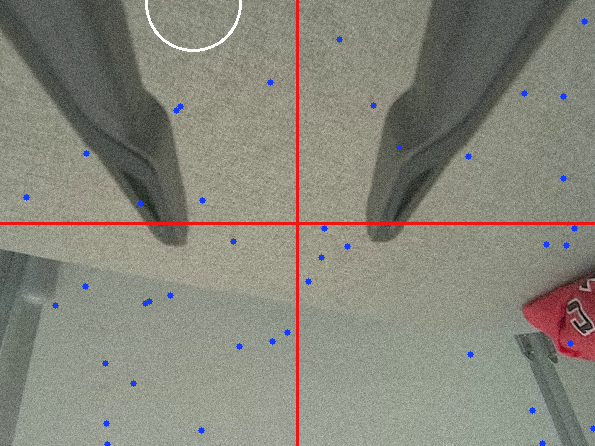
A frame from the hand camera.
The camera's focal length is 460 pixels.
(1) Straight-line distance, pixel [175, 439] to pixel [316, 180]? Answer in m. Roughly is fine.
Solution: 0.40 m
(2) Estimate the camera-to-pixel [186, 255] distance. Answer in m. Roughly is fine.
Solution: 0.31 m
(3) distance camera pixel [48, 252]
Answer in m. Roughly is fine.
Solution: 0.30 m
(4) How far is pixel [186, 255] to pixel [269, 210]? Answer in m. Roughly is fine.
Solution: 0.07 m
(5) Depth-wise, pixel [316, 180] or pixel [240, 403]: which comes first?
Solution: pixel [316, 180]
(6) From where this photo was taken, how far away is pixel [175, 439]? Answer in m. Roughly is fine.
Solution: 0.50 m
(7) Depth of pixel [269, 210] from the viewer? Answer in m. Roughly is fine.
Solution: 0.28 m
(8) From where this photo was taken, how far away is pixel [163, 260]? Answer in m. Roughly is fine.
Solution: 0.31 m
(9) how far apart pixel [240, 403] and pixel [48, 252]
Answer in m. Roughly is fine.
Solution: 0.35 m
